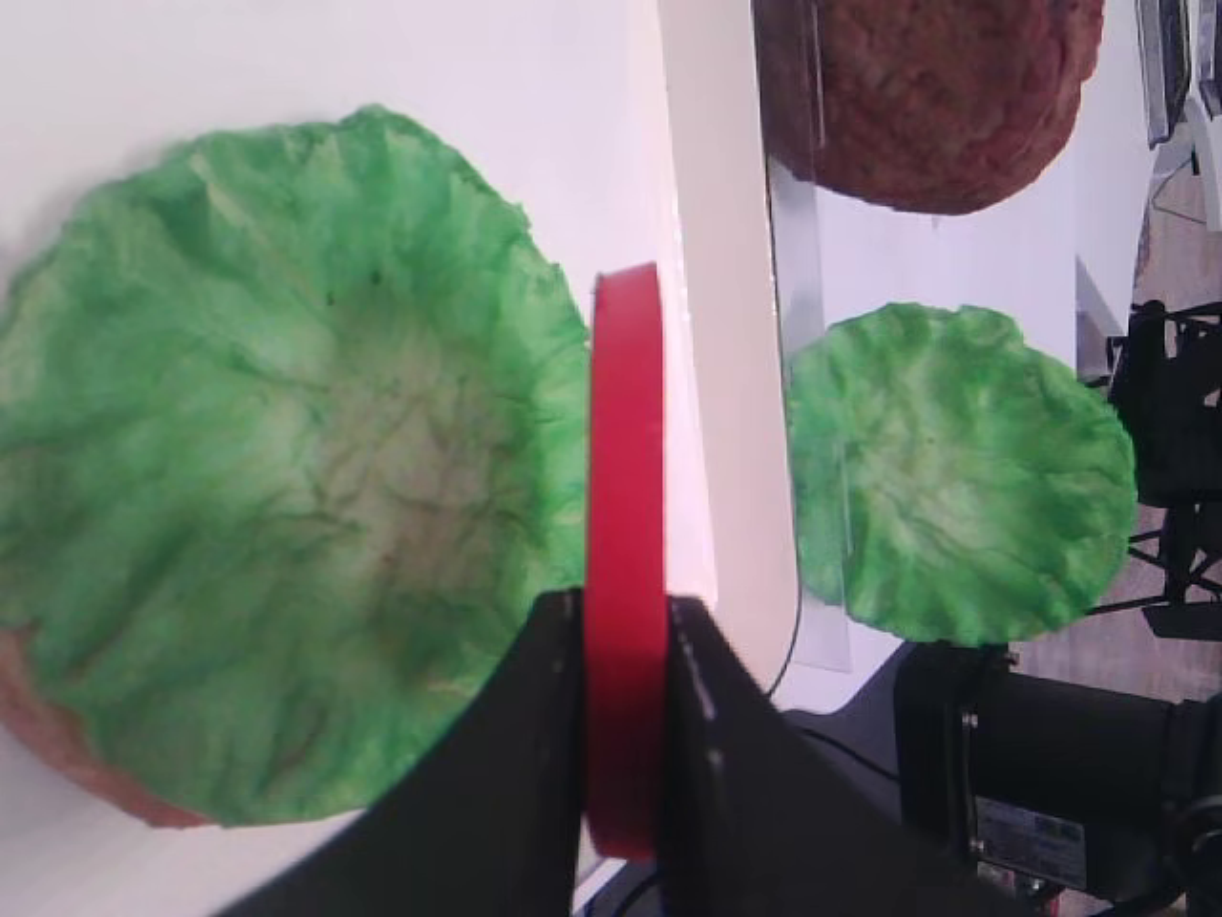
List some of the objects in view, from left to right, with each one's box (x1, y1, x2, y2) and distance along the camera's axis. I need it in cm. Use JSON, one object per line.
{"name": "brown burger patty", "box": [0, 630, 210, 827], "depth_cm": 12.9}
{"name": "green lettuce leaf", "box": [0, 107, 588, 823], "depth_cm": 15.2}
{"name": "brown burger patty", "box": [756, 0, 1104, 214], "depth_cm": 24.9}
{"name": "green lettuce leaf", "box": [787, 304, 1136, 646], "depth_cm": 30.4}

